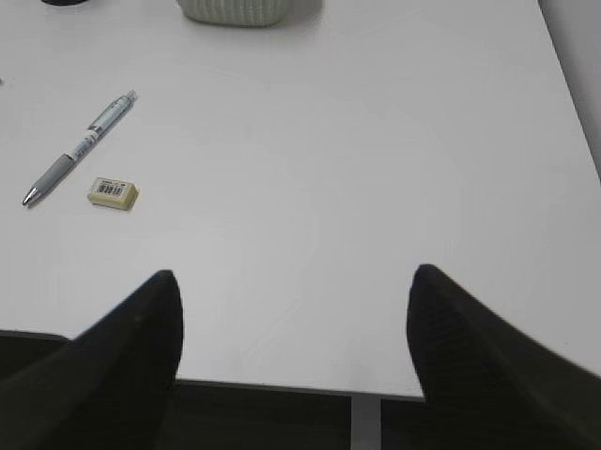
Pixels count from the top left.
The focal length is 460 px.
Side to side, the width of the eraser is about 2.3 cm.
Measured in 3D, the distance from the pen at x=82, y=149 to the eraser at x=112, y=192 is 6.3 cm.
